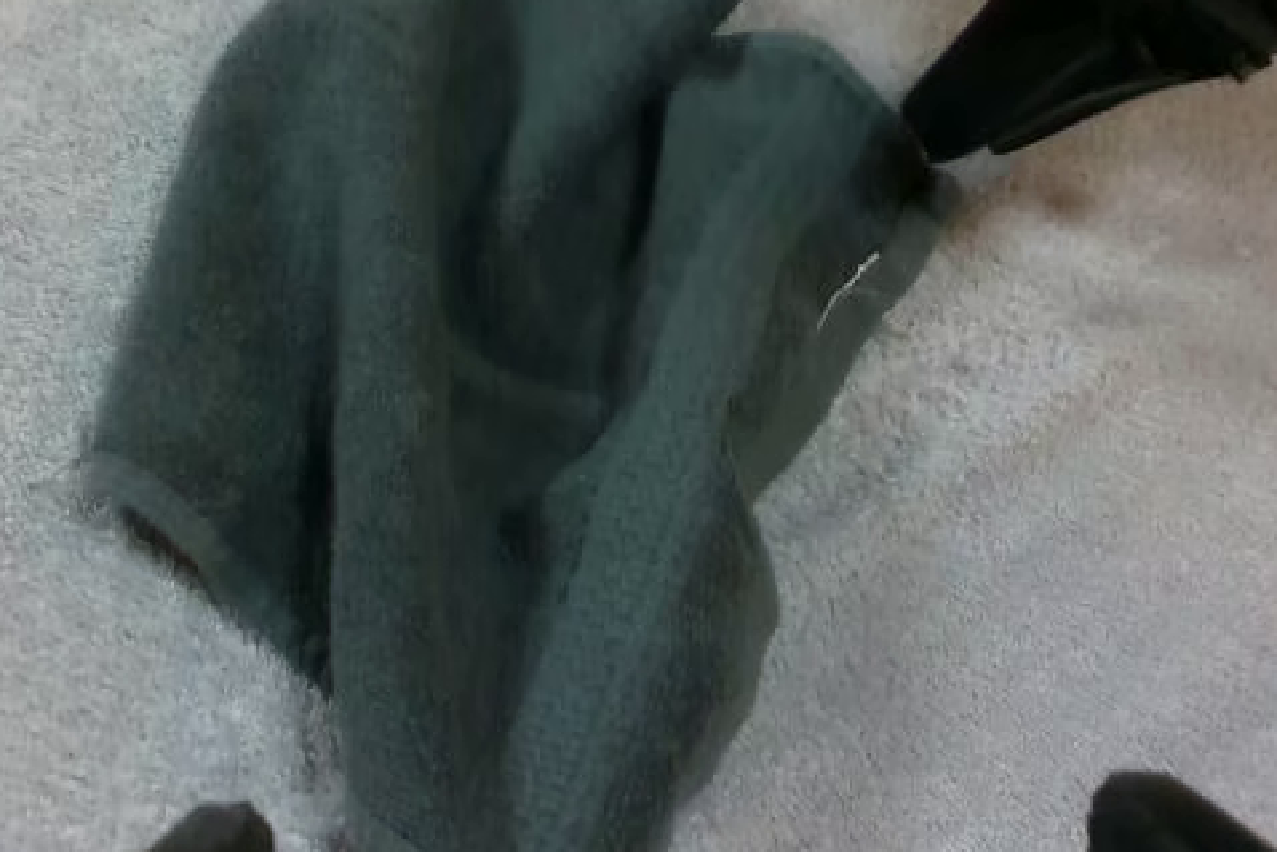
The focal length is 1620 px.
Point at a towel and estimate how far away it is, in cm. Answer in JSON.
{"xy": [524, 260], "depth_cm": 42.3}
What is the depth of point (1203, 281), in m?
0.507
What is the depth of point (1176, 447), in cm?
47.0
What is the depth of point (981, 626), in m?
0.418
